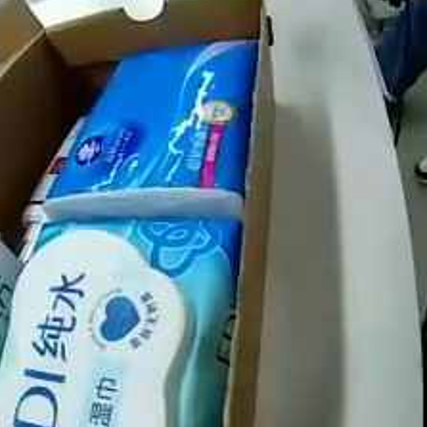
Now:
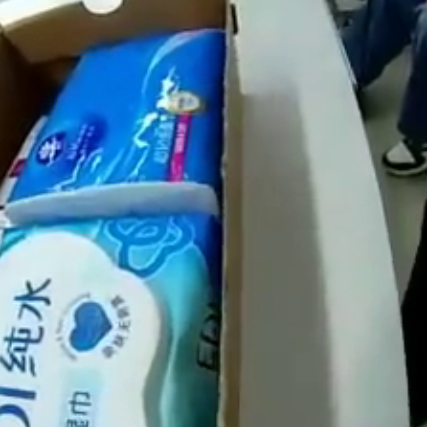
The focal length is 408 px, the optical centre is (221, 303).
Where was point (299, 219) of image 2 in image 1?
[324, 227]
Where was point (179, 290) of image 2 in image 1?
[204, 290]
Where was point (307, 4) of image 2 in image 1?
[340, 14]
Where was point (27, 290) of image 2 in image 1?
[63, 282]
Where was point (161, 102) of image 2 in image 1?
[196, 110]
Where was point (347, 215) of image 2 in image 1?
[371, 225]
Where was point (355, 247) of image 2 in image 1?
[376, 257]
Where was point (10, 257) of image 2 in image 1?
[47, 251]
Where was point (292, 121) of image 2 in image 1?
[322, 132]
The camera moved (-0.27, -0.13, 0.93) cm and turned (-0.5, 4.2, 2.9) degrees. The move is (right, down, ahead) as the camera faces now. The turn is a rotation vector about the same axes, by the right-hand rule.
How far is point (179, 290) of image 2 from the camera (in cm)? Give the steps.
Same point in image 1: (204, 290)
Lens distortion: small
With the camera's turn undone = (204, 290) rotated by (0.5, -4.2, -2.9) degrees = (173, 288)
Disparity in x = 173 - 179 = -6 px, too small to triangulate
Estimated depth ~ 13.6 cm
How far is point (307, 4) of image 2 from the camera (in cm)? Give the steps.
Same point in image 1: (340, 14)
Lens distortion: too large to triangulate
Estimated depth ~ 33.0 cm
